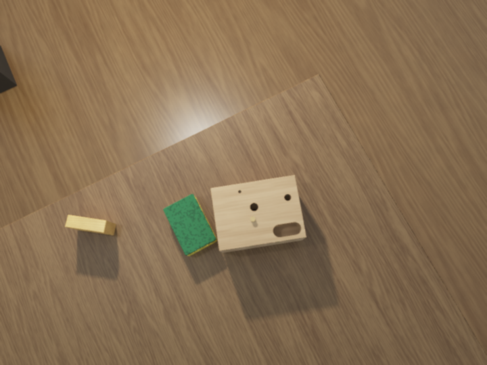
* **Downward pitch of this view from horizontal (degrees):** 78 deg
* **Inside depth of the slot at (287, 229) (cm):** 3 cm
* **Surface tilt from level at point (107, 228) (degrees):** 89 deg
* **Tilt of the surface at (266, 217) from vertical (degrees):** 90 deg
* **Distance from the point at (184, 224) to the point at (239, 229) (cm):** 11 cm
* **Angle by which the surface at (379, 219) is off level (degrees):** 0 deg
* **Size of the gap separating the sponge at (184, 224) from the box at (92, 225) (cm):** 10 cm
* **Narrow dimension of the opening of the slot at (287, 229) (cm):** 2 cm
